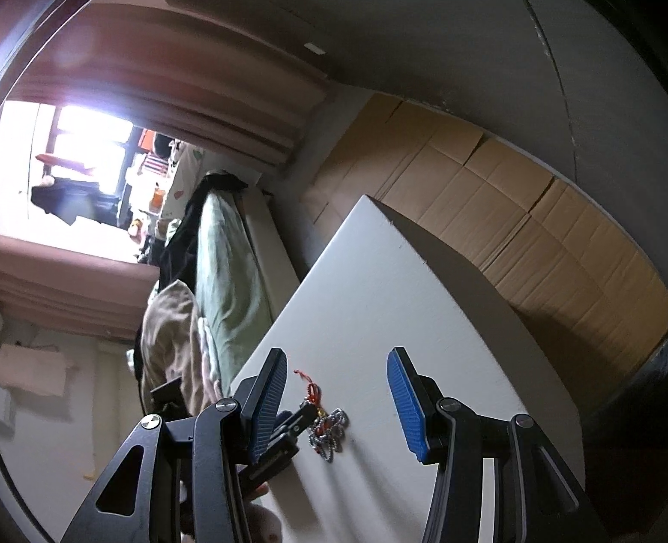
Question: What is the distance between the camera and the spot at pixel (346, 179), in millimetres? Format: JSON
Answer: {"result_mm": 1044}

Question: Measure the spot at pixel (168, 205) to the spot at pixel (520, 211), straight line. Report lengths in millimetres. Format: JSON
Answer: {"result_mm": 1811}

Question: How much depth separates the spot at pixel (217, 112) from the spot at pixel (168, 205), in millimetres? Format: JSON
Answer: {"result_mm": 340}

Question: Work out how far the spot at pixel (259, 133) is from the camera's viewpoint. Report lengths in millimetres. Format: JSON
Answer: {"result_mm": 1269}

Question: Can you tell how far the spot at pixel (457, 182) is from the camera, in millimetres? Format: JSON
Answer: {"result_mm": 650}

Question: From the camera, how far is the spot at pixel (520, 211), in millimetres? Format: JSON
Answer: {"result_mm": 500}

Question: From the camera's point of view, is the spot at pixel (357, 433) more than 300 mm away? Format: JSON
Answer: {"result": false}

